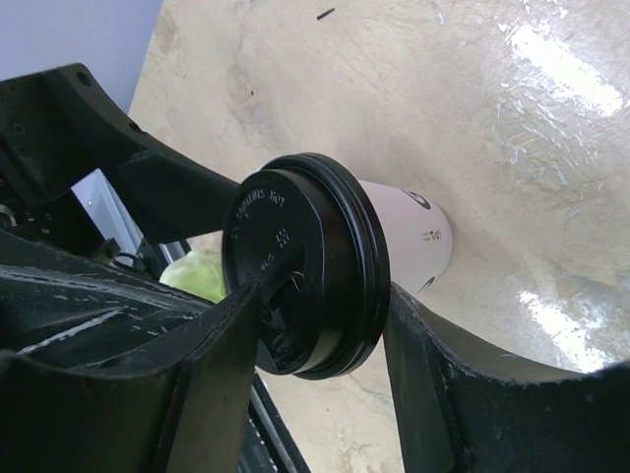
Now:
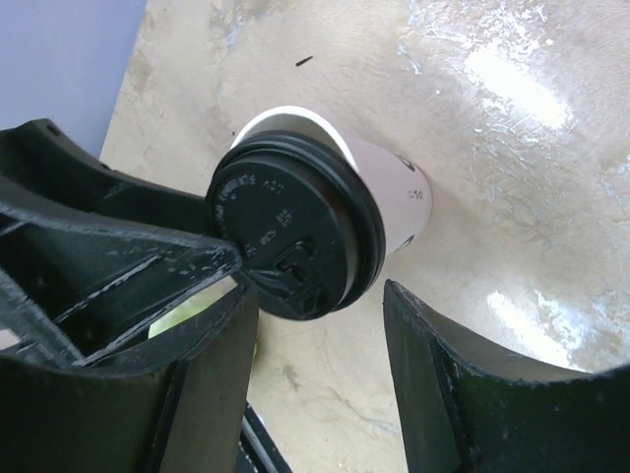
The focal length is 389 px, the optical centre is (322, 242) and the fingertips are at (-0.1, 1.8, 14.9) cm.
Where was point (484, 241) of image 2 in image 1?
[503, 208]
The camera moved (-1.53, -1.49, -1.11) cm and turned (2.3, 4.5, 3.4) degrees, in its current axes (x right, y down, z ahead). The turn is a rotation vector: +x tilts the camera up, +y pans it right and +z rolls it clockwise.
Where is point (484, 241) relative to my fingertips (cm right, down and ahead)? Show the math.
Match in image 1: (503, 208)
Lens distortion: small
Without the rotation = (503, 208) rotated by (-2.3, -4.5, -3.4) degrees = (465, 215)
Parallax in y = 215 - 241 = -26 px
Pixels from centre = 215 - 242 = -27 px
Depth = (focal length · move down - pixels from centre · move ahead) / parallax = (389 · (-1.49) - (-27) · (-1.11)) / (-26) = (-579.61 - 29.97) / (-26) = -609.58 / (-26) = 23.4 cm
Right of the camera = (x - centre x) · depth / focal length = (484 - 322) · 23.4 / 389 = 9.7 cm
Down from the camera = (y - centre y) · depth / focal length = (241 - 242) · 23.4 / 389 = -0.1 cm
Offset = (right, down, depth) - fingertips = (9.7, -0.1, 23.4) - (-0.1, 1.8, 14.9) = (9.8, -1.9, 8.5) cm
Is that point where the fingertips would close? no
